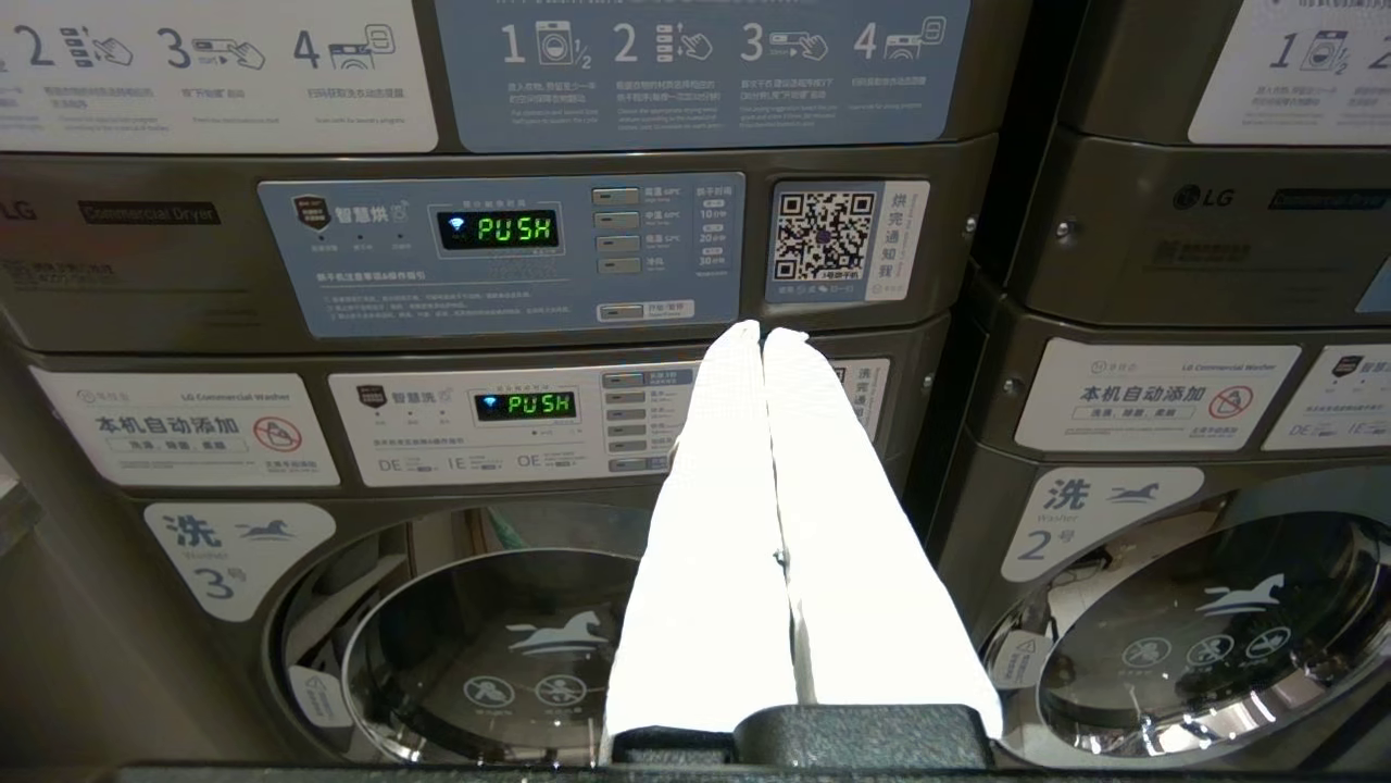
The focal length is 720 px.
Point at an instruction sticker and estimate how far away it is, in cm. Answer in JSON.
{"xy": [171, 431], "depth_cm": 52.3}
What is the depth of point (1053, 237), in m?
0.50
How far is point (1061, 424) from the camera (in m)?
0.58
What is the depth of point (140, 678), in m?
0.73
